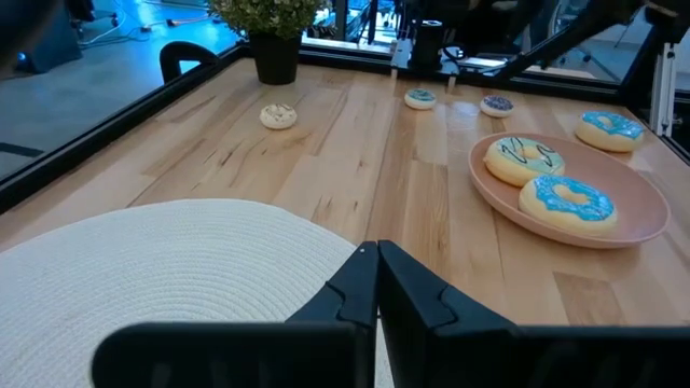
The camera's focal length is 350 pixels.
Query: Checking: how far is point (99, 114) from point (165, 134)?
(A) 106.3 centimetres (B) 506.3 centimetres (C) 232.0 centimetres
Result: (C)
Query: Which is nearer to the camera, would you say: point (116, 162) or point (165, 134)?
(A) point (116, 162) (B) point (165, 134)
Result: (A)
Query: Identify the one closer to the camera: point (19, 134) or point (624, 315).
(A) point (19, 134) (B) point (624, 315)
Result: (B)
